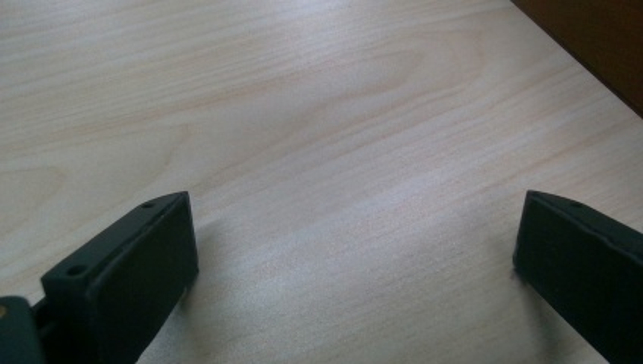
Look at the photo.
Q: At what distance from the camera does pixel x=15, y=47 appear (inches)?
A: 5.5 in
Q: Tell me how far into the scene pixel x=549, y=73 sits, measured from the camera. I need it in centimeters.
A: 13.5 cm
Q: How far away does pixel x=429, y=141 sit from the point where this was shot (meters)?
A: 0.121 m
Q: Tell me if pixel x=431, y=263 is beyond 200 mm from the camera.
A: Nope
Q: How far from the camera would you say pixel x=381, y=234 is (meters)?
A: 0.105 m
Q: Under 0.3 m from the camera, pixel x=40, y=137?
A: Yep
